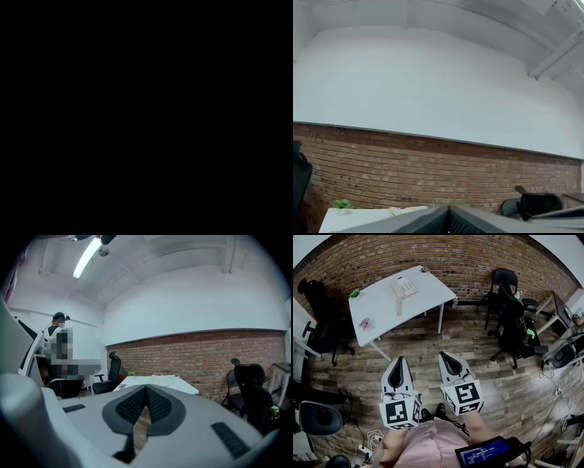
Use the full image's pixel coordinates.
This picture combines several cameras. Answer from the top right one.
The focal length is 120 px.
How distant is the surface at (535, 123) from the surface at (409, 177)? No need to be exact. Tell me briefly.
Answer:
Looks like 1.8 meters.
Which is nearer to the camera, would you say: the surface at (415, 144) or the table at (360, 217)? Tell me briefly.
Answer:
That would be the table at (360, 217).
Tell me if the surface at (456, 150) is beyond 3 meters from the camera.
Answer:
Nope.
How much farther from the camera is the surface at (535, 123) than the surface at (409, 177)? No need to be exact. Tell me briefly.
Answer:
0.4 meters farther.
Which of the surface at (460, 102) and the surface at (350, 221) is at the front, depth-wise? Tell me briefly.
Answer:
It looks like the surface at (350, 221) is nearer.
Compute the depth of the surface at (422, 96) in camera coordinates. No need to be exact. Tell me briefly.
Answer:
I'd say 1.3 meters.
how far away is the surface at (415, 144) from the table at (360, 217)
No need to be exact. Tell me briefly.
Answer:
About 0.8 meters, straight-line.
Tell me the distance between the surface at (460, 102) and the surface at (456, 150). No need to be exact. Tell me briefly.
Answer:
It's about 0.5 meters.
